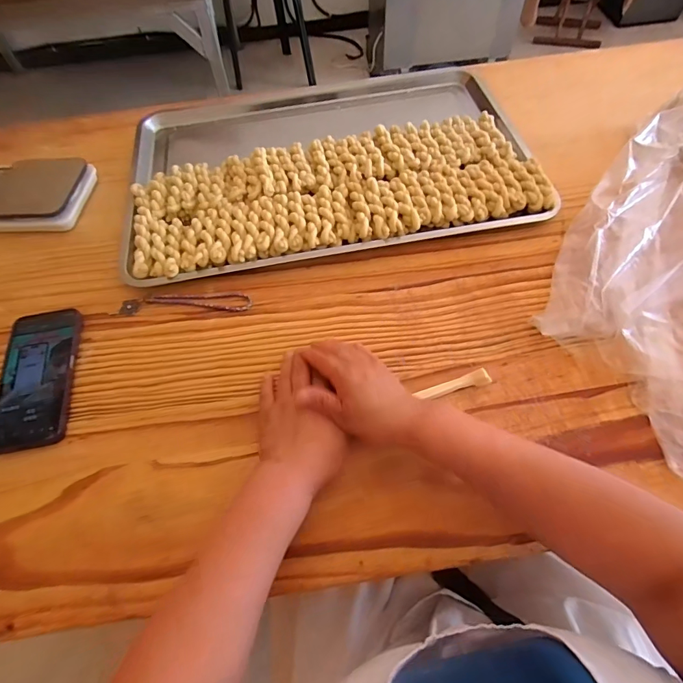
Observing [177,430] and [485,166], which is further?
[485,166]

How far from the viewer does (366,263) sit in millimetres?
522

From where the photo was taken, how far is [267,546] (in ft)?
0.995

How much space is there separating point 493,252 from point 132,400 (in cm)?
45.4

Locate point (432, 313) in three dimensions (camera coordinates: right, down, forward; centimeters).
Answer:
(10.4, -3.2, 48.4)

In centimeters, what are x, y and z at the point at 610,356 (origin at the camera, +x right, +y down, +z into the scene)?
(27.8, 1.6, 43.6)

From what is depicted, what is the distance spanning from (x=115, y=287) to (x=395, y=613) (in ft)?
1.595

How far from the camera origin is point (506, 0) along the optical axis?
1342mm

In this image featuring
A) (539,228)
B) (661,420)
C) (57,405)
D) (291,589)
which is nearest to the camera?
(291,589)

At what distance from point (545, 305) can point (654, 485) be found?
200 mm

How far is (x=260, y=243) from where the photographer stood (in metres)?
0.514

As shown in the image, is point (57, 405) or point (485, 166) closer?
point (57, 405)

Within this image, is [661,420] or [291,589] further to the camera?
[661,420]

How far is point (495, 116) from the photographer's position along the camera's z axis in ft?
2.040

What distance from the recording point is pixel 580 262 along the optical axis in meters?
0.472

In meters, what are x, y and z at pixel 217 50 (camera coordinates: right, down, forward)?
(-0.397, -0.930, 1.345)

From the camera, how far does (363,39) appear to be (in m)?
1.718

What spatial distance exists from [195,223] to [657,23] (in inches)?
66.51

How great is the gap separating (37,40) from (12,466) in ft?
6.647

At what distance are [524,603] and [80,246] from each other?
672mm

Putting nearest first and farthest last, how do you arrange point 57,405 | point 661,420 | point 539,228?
1. point 661,420
2. point 57,405
3. point 539,228

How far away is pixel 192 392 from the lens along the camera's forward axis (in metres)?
0.448

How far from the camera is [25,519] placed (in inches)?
15.12
